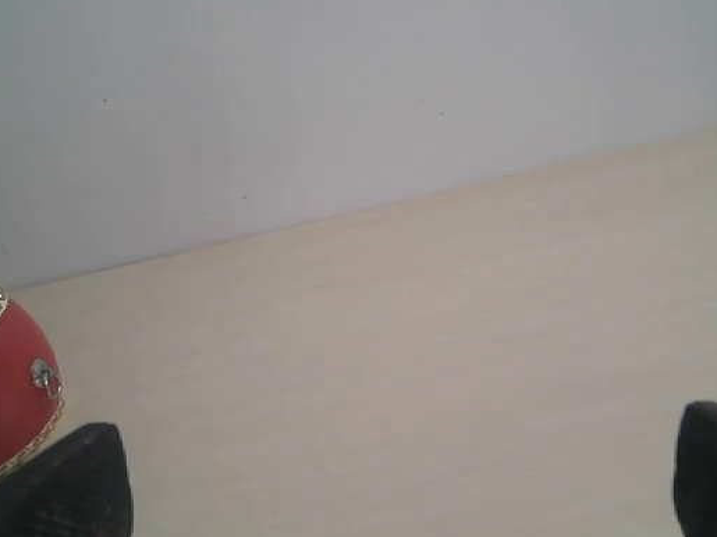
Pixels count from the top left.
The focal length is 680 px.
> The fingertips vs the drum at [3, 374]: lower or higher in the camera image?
Lower.
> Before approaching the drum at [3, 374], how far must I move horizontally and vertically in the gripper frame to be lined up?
24.2 centimetres to the left, 14.0 centimetres down.
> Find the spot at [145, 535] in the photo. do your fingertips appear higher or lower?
Higher.
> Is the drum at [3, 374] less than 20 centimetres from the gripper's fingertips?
No.
